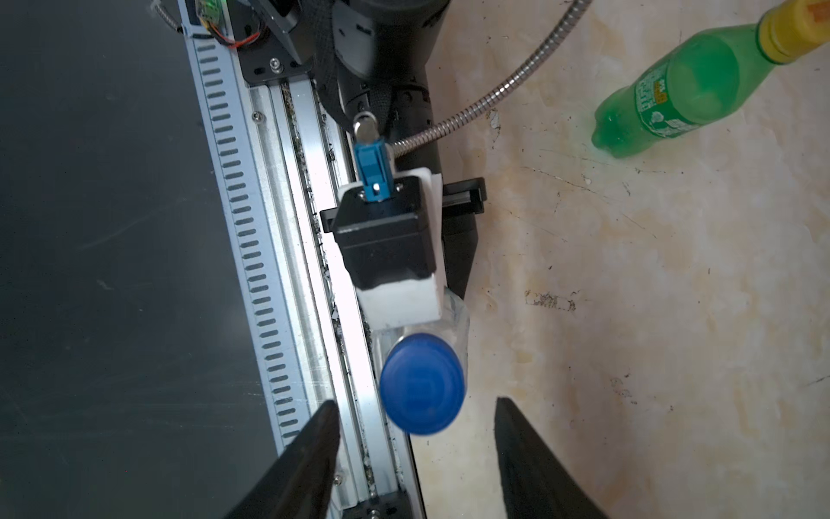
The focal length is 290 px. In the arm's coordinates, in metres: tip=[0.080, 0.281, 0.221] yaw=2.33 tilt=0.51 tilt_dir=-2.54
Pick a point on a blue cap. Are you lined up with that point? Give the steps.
Blue cap: pixel (422, 386)
Spot straight below the gripper: (417, 410)
Offset right in the picture: about 0.001 m
Offset up in the picture: about 0.007 m
Picture right, in the arm's axes = (cos(yaw), sin(yaw)) = (cos(2.33), sin(2.33)) = (-0.688, 0.725)
Picture up, in the arm's axes = (-sin(yaw), cos(yaw)) = (-0.725, -0.688)
Move = offset right * picture right + offset up * picture up = 0.001 * (-0.688, 0.725) + 0.007 * (-0.725, -0.688) = (-0.006, -0.004) m
Target = tip + move = (0.080, 0.281) + (-0.006, -0.004) = (0.074, 0.277) m
Distance to move = sqrt((-0.006)^2 + (-0.004)^2) = 0.007 m
Lined up (within 0.02 m)? 0.007 < 0.02, so yes
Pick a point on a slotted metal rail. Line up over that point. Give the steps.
Slotted metal rail: pixel (251, 269)
Spot straight below the gripper: (417, 410)
Offset right in the picture: about -0.152 m
Offset up in the picture: about 0.043 m
Picture right, in the arm's axes = (cos(yaw), sin(yaw)) = (cos(2.33), sin(2.33)) = (-0.688, 0.725)
Picture up, in the arm's axes = (-sin(yaw), cos(yaw)) = (-0.725, -0.688)
Move = offset right * picture right + offset up * picture up = -0.152 * (-0.688, 0.725) + 0.043 * (-0.725, -0.688) = (0.073, -0.140) m
Target = tip + move = (0.080, 0.281) + (0.073, -0.140) = (0.153, 0.141) m
Distance to move = sqrt(0.073^2 + (-0.140)^2) = 0.158 m
Lined up before the move (within 0.02 m)? 0.158 >= 0.02, so no
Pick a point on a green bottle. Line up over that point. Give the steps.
Green bottle: pixel (673, 94)
Spot straight below the gripper: (417, 410)
Offset right in the picture: about 0.199 m
Offset up in the picture: about 0.170 m
Picture right, in the arm's axes = (cos(yaw), sin(yaw)) = (cos(2.33), sin(2.33)) = (-0.688, 0.725)
Picture up, in the arm's axes = (-sin(yaw), cos(yaw)) = (-0.725, -0.688)
Move = offset right * picture right + offset up * picture up = 0.199 * (-0.688, 0.725) + 0.170 * (-0.725, -0.688) = (-0.260, 0.027) m
Target = tip + move = (0.080, 0.281) + (-0.260, 0.027) = (-0.180, 0.308) m
Distance to move = sqrt((-0.260)^2 + 0.027^2) = 0.261 m
Lined up before the move (within 0.02 m)? 0.261 >= 0.02, so no
